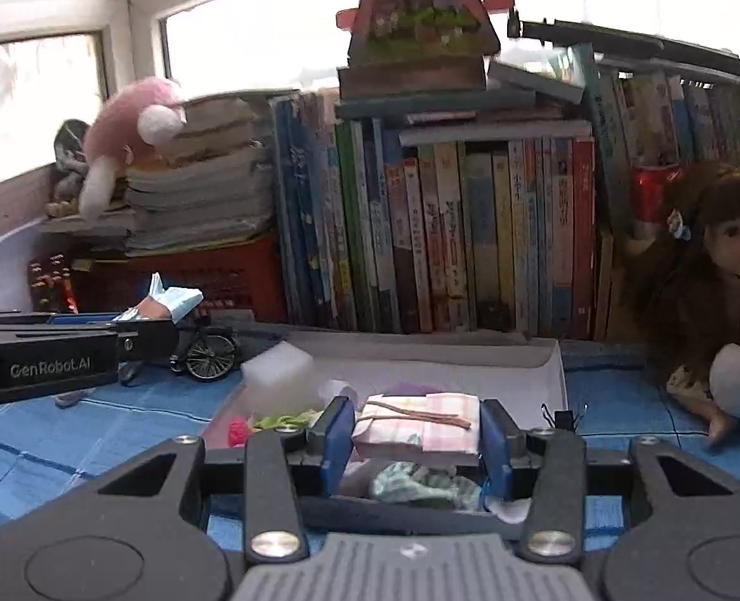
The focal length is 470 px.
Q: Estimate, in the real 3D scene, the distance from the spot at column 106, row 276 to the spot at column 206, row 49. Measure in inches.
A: 16.9 inches.
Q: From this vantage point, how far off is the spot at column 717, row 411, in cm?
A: 32.6 centimetres.
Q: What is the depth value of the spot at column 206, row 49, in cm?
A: 72.2 centimetres.
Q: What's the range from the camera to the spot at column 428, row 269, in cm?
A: 55.4 centimetres.
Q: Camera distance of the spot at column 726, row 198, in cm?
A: 31.6 centimetres.
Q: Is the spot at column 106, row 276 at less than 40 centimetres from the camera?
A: No.
